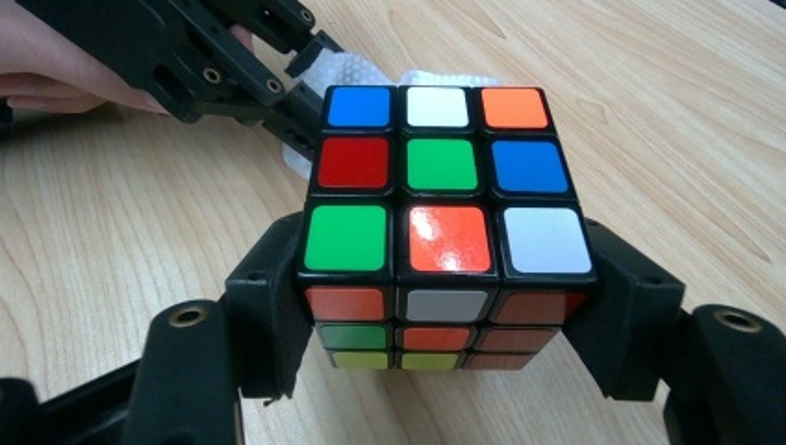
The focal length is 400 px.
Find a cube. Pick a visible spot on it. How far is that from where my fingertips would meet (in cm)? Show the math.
Where the fingertips would meet: at (424, 245), depth ~ 11.2 cm
Cube: at (443, 214), depth ~ 7.0 cm
Forward = object depth - fingertip depth = 7.0 - 11.2 = -4.2 cm
Right of the fingertips ~ 0.0 cm
Down from the fingertips ~ -0.8 cm
Distance = sqrt(forward**2 + right**2 + down**2) = sqrt((-4.2)**2 + 0.0**2 + (-0.8)**2) = 4.3 cm
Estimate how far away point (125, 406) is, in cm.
6.0
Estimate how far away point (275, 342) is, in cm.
6.3
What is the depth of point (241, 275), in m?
0.06
